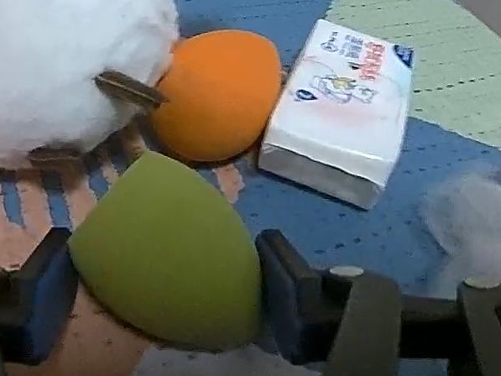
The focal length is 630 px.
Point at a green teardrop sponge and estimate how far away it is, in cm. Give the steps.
Location: (166, 264)
Endpoints: (99, 199), (258, 328)
Span in pixels = √((258 - 99)² + (328 - 199)²) = 205 px
Actual span ≈ 4.7 cm
Depth = focal length × actual span / span in pixels = 630 × 4.7 / 205 = 14.4 cm
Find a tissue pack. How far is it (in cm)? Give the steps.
Location: (341, 113)
Endpoints: (283, 90), (403, 137)
Span in pixels = √((403 - 283)² + (137 - 90)²) = 129 px
Actual span ≈ 4.2 cm
Depth = focal length × actual span / span in pixels = 630 × 4.2 / 129 = 20.5 cm
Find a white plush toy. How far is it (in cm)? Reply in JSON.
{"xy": [50, 57], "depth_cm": 16.3}
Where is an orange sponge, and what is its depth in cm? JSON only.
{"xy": [219, 102], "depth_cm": 19.0}
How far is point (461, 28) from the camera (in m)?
0.294
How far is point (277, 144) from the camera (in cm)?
18.5
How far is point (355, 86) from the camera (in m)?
0.207
